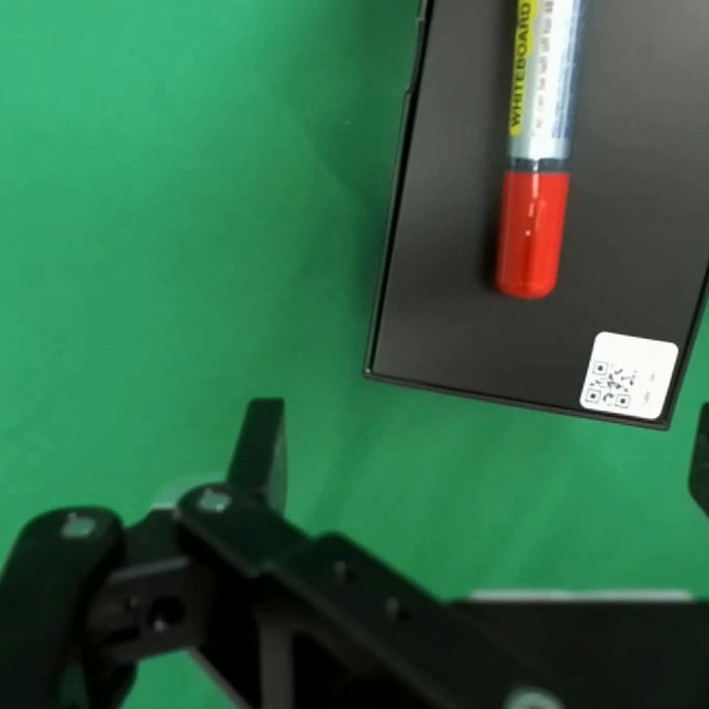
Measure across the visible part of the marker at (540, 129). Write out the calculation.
Physical size ≈ 1.7 cm
Opposite edges: (509, 127), (571, 132)
Apparent size = √((571 - 509)² + (132 - 127)²) = 62 px
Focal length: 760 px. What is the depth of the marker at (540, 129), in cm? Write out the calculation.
Distance = focal length × physical size / apparent size = 760 × 1.7 / 62 = 20.8 cm
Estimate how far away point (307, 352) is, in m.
0.329
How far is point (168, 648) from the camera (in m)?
0.116
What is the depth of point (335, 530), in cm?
35.0
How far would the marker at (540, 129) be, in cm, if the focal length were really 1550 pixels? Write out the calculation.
Distance = focal length × physical size / apparent size = 1550 × 1.7 / 62 = 42.5 cm
